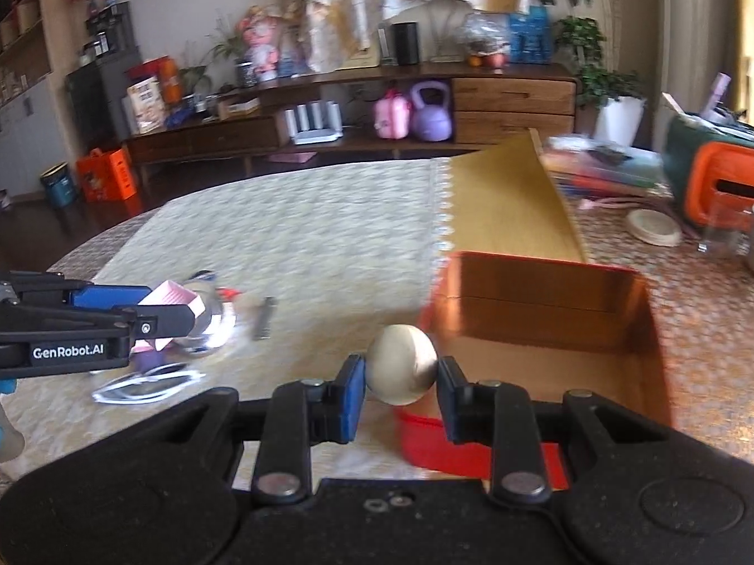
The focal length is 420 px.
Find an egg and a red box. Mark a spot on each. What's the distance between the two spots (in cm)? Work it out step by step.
Egg: at (400, 361), depth ≈ 13.7 cm
Red box: at (551, 329), depth ≈ 36.4 cm
Gap across the image ≈ 14.0 cm
Depth gap = 36.4 − 13.7 = 22.7 cm
Distance = √(gap across the image² + depth gap²) = √(14.0² + 22.7²) = 26.7 cm
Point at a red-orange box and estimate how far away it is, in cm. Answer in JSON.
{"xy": [105, 173], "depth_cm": 202.3}
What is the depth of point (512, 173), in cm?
61.8
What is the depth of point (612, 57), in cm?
145.0
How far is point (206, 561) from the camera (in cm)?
3.8
